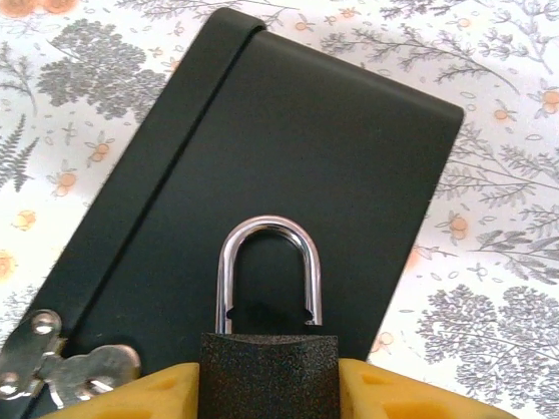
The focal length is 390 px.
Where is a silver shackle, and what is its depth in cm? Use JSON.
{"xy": [268, 227], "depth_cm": 10.5}
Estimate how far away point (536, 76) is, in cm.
30.8
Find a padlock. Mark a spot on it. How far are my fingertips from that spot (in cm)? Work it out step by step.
Where the fingertips would meet: at (267, 380), depth ≈ 9.3 cm
Padlock: at (268, 402), depth ≈ 8.0 cm
Ahead = object depth - fingertip depth = 8.0 - 9.3 = -1.3 cm
Right of the fingertips ≈ 0.0 cm
Down from the fingertips ≈ 0.0 cm
Distance = √(ahead² + right² + down²) = √((-1.3)² + 0.0² + 0.0²) = 1.3 cm
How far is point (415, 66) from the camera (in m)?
0.317
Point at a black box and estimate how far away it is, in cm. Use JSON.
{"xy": [320, 141], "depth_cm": 11.1}
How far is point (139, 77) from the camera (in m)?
0.332
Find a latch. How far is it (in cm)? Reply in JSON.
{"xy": [58, 363], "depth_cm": 9.6}
